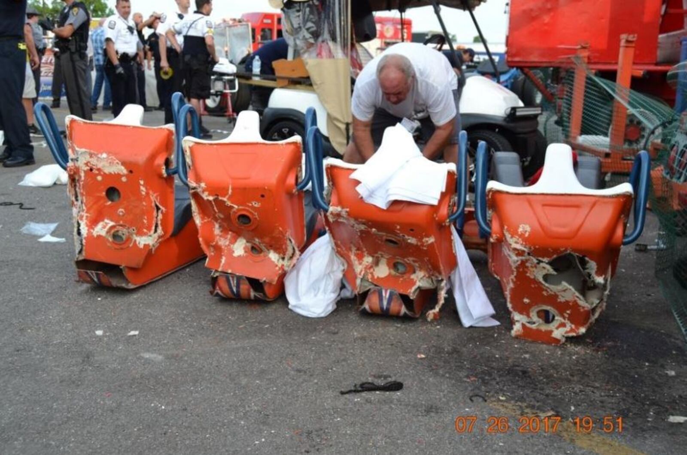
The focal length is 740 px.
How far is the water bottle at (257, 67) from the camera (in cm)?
851.6
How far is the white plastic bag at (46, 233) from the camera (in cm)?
562.5
